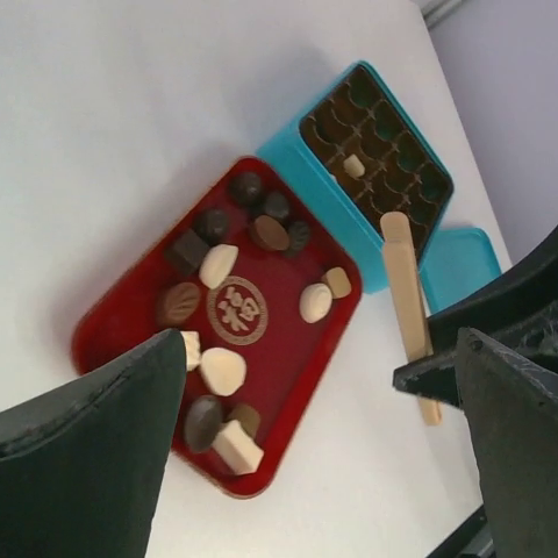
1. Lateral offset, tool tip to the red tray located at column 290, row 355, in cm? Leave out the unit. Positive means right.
-2.6
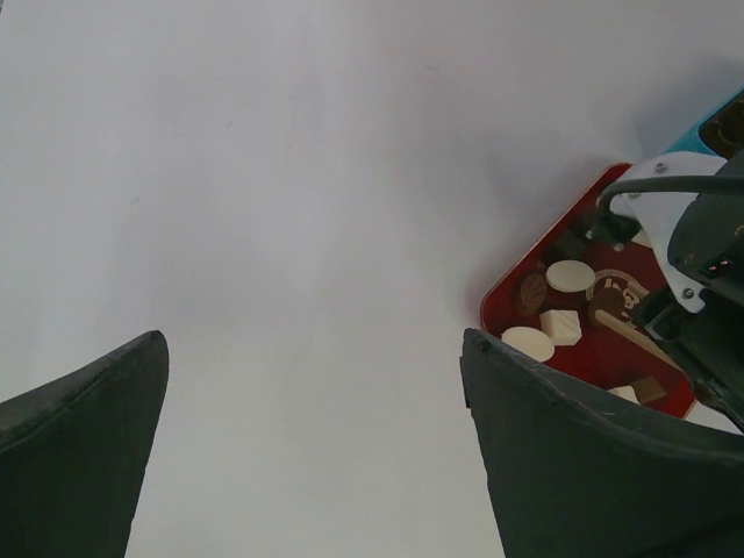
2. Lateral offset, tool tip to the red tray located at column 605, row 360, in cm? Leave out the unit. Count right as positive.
23.3
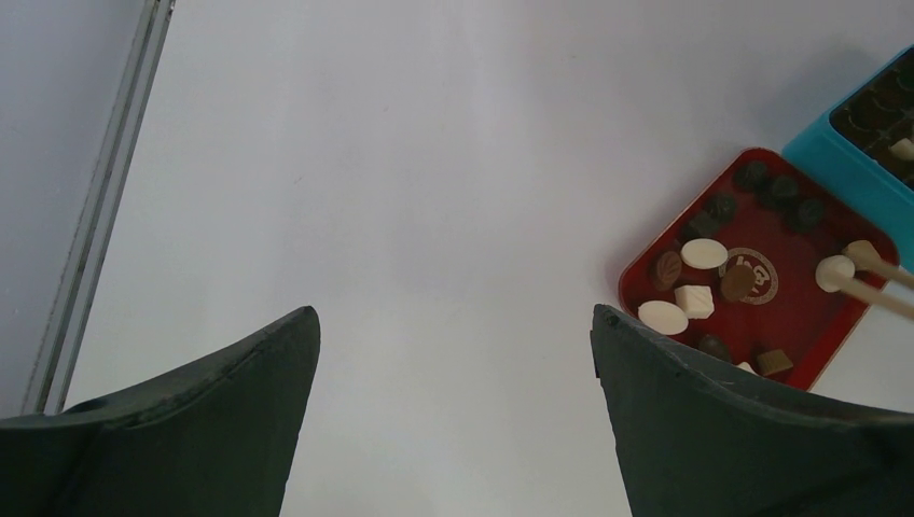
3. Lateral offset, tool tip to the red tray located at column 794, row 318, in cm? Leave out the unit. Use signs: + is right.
29.8
